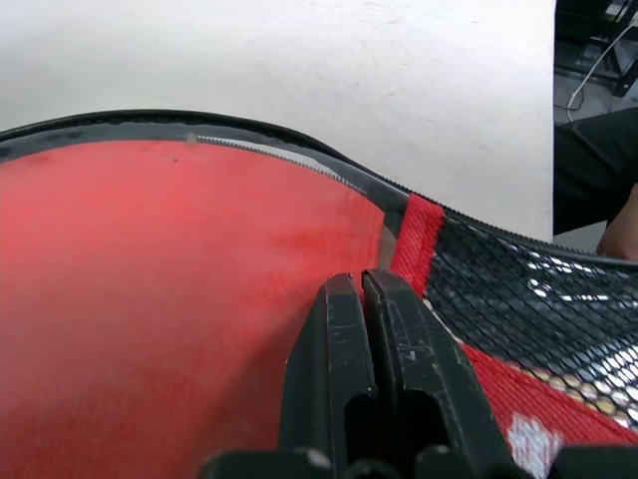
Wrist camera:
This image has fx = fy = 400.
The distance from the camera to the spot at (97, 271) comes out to 106 millimeters.
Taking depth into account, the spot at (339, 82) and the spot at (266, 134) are 90 millimeters apart.
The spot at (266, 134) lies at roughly 152 millimeters from the camera.
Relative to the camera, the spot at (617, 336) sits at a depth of 104 millimeters.
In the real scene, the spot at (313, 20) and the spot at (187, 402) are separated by 257 millimeters, point to point.
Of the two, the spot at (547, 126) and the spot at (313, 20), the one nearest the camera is the spot at (547, 126).
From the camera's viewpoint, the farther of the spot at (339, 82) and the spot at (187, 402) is the spot at (339, 82).
